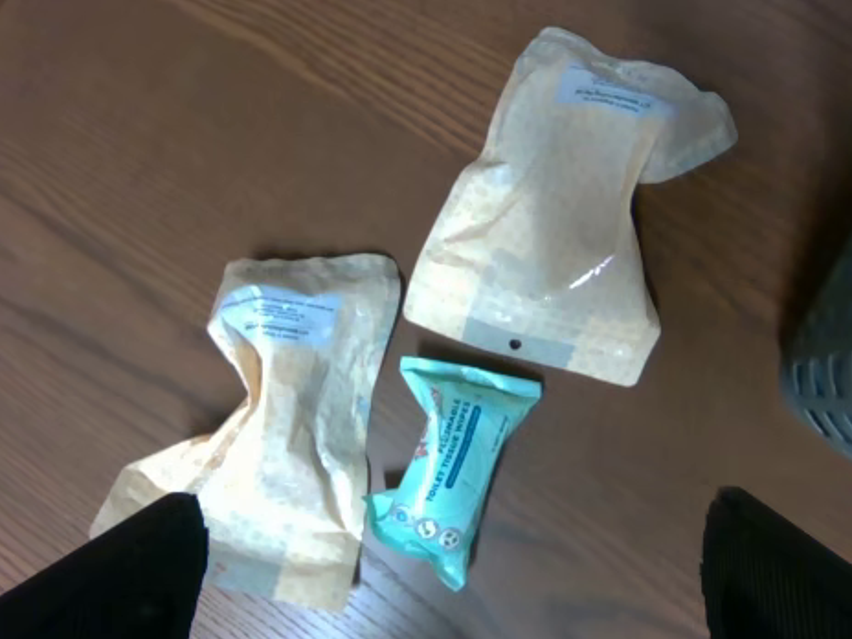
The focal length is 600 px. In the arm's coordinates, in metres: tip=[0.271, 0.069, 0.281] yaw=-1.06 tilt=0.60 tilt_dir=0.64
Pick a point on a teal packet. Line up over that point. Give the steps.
Teal packet: at (478, 401)
Where the gripper would land: (455, 437)
Error right in the picture ~ 0.013 m
Error up in the picture ~ 0.021 m
Picture right, in the arm's axes = (cos(yaw), sin(yaw)) = (cos(-1.06), sin(-1.06)) = (0.489, -0.872)
Picture up, in the arm's axes = (-sin(yaw), cos(yaw)) = (0.872, 0.489)
Move = error right * picture right + error up * picture up = 0.013 * (0.489, -0.872) + 0.021 * (0.872, 0.489) = (0.025, -0.001) m
Target = tip + move = (0.271, 0.069) + (0.025, -0.001) = (0.296, 0.068) m
Distance to move = sqrt(0.025**2 + (-0.001)**2) = 0.025 m
Lined up already (within 0.02 m)? 0.025 >= 0.02, so no
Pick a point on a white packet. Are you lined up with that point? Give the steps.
White packet: at (527, 289)
Where the gripper would land: (455, 437)
Error right in the picture ~ 0.043 m
Error up in the picture ~ 0.088 m
Picture right, in the arm's axes = (cos(yaw), sin(yaw)) = (cos(-1.06), sin(-1.06)) = (0.489, -0.872)
Picture up, in the arm's axes = (-sin(yaw), cos(yaw)) = (0.872, 0.489)
Move = error right * picture right + error up * picture up = 0.043 * (0.489, -0.872) + 0.088 * (0.872, 0.489) = (0.098, 0.006) m
Target = tip + move = (0.271, 0.069) + (0.098, 0.006) = (0.369, 0.075) m
Distance to move = sqrt(0.098**2 + 0.006**2) = 0.098 m
Lined up (within 0.02 m)? 0.098 >= 0.02, so no
